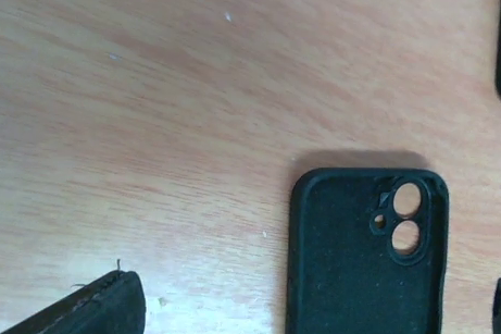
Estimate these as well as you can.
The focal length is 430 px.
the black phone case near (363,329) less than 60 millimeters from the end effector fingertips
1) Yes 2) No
2) No
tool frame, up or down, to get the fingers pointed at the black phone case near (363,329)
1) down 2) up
1) down
